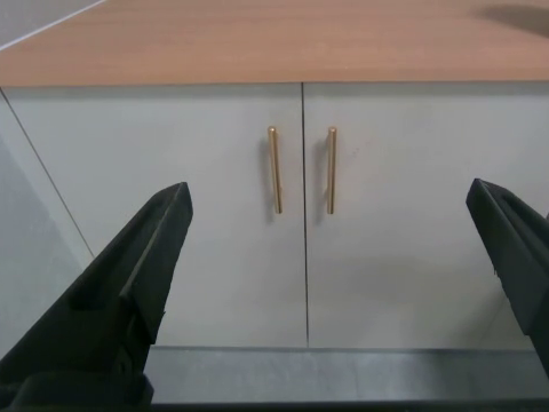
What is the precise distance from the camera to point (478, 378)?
2.892ft

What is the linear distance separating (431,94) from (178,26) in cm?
44.8

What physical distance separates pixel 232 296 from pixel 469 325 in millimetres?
531

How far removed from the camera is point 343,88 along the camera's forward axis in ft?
1.503

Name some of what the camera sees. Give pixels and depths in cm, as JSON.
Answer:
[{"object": "cabinet doors", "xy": [300, 172], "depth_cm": 55.0}]

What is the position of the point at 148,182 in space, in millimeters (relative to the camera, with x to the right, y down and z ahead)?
(-194, -36, 581)

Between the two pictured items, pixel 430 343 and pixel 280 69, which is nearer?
pixel 280 69

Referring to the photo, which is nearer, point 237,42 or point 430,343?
point 237,42

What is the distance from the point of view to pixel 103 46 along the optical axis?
1.848 ft

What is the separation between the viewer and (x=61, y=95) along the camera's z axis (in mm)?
497

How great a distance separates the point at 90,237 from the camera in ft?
2.193

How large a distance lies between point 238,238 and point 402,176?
293 millimetres

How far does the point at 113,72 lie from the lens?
468mm

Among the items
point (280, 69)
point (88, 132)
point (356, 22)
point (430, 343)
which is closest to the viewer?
point (280, 69)

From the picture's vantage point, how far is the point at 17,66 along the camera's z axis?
19.55 inches

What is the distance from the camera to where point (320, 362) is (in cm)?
94.9

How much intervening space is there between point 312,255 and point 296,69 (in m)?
0.337

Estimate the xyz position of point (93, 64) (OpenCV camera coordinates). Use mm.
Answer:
(-237, -185, 498)
